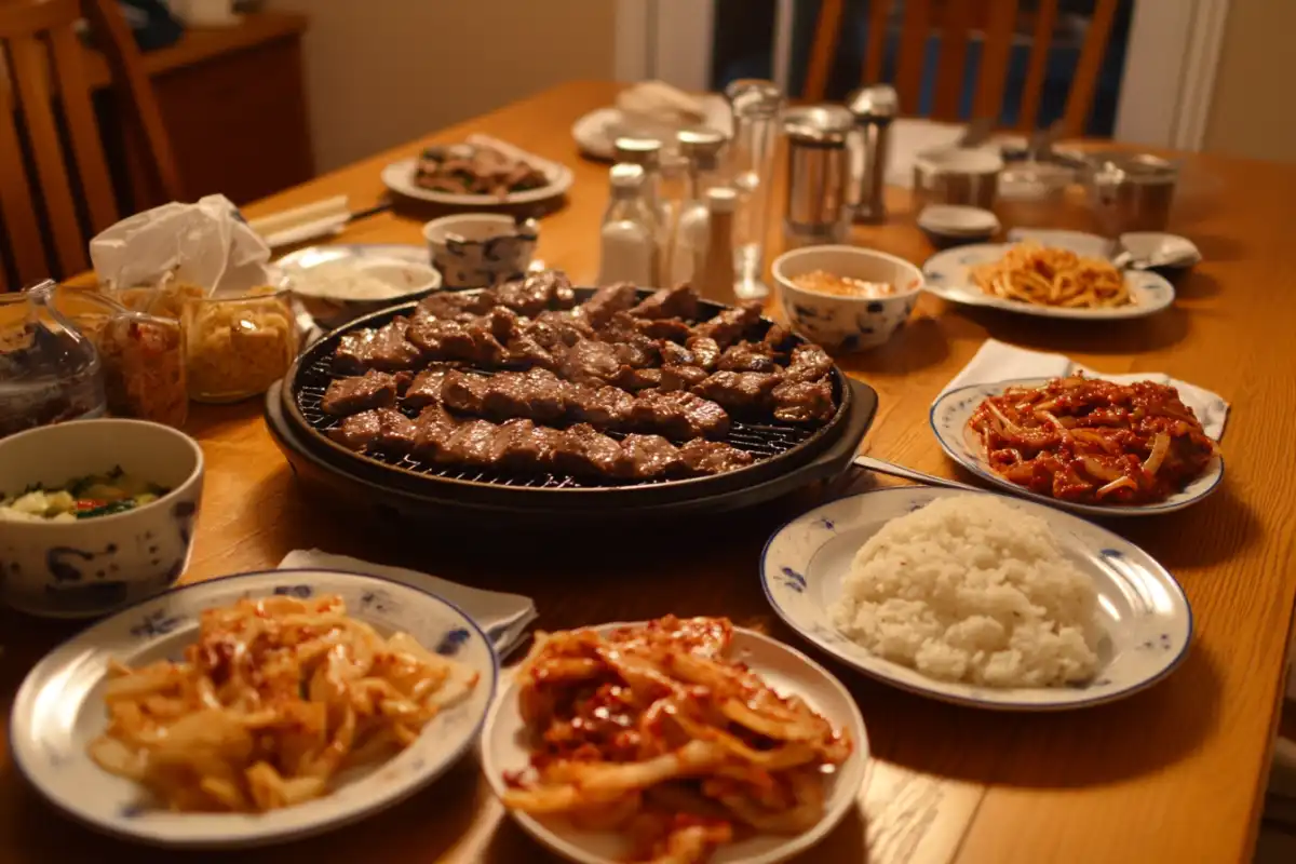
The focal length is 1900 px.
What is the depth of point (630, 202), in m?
1.451
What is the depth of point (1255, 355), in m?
1.404
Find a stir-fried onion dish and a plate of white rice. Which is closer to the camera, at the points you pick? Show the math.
Stir-fried onion dish: at (272, 705), depth ≈ 84.6 cm
Plate of white rice: at (979, 599), depth ≈ 95.0 cm
Comparison: 84.6 < 95.0
Answer: stir-fried onion dish
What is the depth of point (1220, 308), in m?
1.511
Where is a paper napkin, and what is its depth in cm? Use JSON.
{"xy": [1063, 365], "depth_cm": 133.6}
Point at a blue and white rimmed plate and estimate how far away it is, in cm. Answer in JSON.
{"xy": [164, 636], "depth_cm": 92.0}
